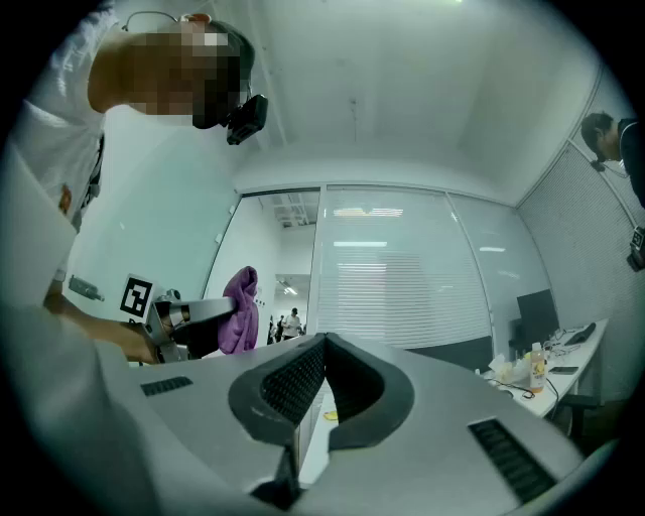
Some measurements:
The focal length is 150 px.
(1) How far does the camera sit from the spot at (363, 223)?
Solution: 1.185 meters from the camera.
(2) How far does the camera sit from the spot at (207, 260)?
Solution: 1.093 meters from the camera.
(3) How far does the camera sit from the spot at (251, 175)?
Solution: 1.681 meters from the camera.
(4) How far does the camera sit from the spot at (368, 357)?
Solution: 0.070 meters from the camera.
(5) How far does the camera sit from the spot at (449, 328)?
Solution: 0.740 meters from the camera.
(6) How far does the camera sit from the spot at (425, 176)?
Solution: 1.421 meters from the camera.
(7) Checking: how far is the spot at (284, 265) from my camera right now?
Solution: The camera is 2.973 meters from the spot at (284, 265).
